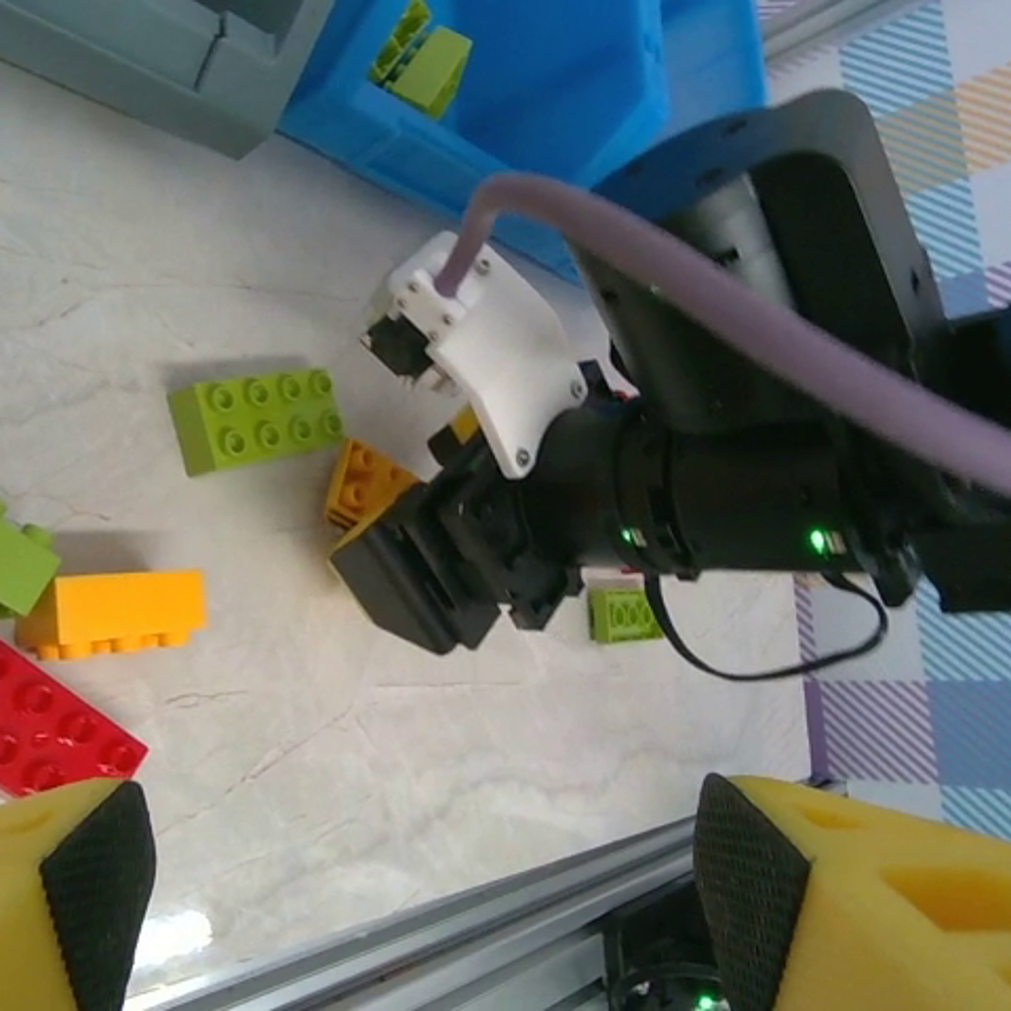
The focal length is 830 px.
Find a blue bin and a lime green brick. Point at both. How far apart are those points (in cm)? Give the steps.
Blue bin: pixel (561, 95), depth ~ 38.9 cm
Lime green brick: pixel (622, 616), depth ~ 48.7 cm
Gap in the image plane ~ 26.4 cm
Depth gap = 48.7 - 38.9 = 9.8 cm
Distance = sqrt(gap in the image plane**2 + depth gap**2) = sqrt(26.4**2 + 9.8**2) = 28.2 cm
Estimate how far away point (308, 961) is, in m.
0.312
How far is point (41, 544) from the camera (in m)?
0.233
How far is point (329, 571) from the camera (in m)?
0.345
